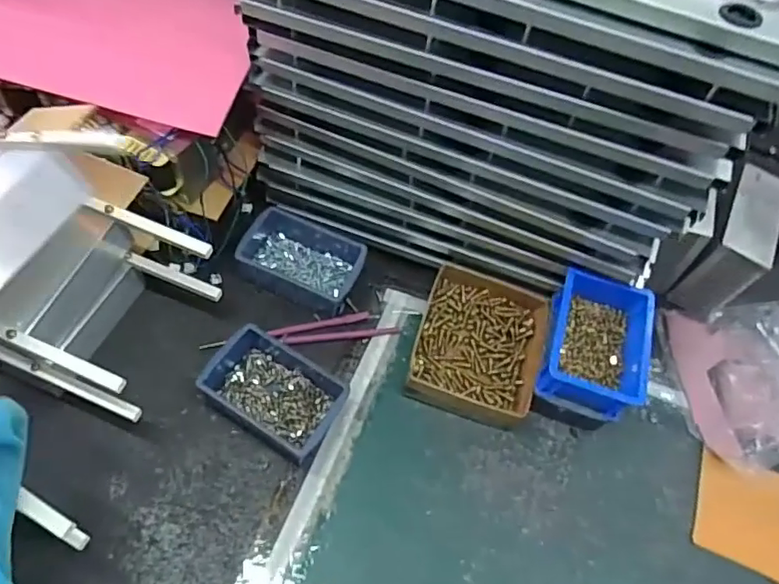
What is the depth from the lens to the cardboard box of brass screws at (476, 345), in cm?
66.6
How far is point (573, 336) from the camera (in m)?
0.58
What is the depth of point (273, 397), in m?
0.59
